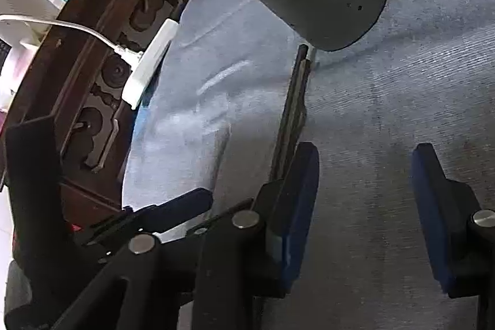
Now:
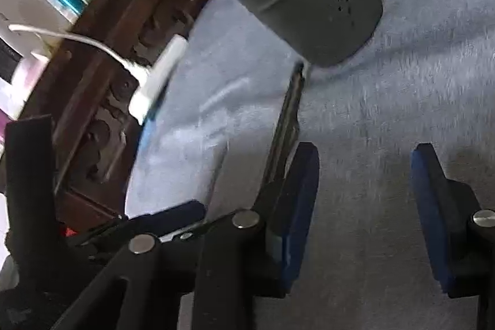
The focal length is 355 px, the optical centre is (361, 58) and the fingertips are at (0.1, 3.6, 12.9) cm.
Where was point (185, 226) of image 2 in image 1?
[191, 218]
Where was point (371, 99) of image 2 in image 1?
[382, 84]
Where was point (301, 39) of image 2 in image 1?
[308, 23]
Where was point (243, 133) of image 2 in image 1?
[246, 118]
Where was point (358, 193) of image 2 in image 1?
[371, 181]
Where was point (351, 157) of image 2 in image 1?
[363, 143]
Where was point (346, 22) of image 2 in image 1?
[354, 5]
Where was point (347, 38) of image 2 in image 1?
[354, 22]
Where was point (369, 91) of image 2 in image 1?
[380, 76]
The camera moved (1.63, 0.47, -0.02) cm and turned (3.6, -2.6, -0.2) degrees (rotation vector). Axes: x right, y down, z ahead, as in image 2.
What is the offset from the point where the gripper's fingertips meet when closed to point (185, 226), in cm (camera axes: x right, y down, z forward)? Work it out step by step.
Same point in image 1: (191, 218)
Lens distortion: too large to triangulate
Depth: about 22.4 cm
Right of the camera: about -13.4 cm
Down from the camera: about 12.7 cm
Offset = (right, down, depth) - fingertips = (-13.4, 12.7, 22.4) - (0.1, 3.6, 12.9) = (-13.5, 9.1, 9.5) cm
Between the fingers? no
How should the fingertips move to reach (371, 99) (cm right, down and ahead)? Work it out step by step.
Same point in image 1: (382, 84)
Lens distortion: small
With the camera's turn undone = (382, 84) rotated by (-3.6, 2.6, 0.2) degrees = (398, 107)
Shift in x = 398 - 371 = 27 px
Pixels from centre = 398 - 361 = 37 px
Depth = (focal length * move right - pixels from centre * move ahead) / shift = (355 * 1.63 - 37 * (-0.02)) / 27 = (578.65 - (-0.74)) / 27 = 579.39 / 27 = 21.5 cm
Right of the camera = (x - centre x) * depth / focal length = (371 - 361) * 21.5 / 355 = 0.6 cm
Down from the camera = (y - centre y) * depth / focal length = (99 - 58) * 21.5 / 355 = 2.5 cm
Offset = (right, down, depth) - fingertips = (0.6, 2.5, 21.5) - (0.1, 3.6, 12.9) = (0.5, -1.1, 8.6) cm
Between the fingers? no
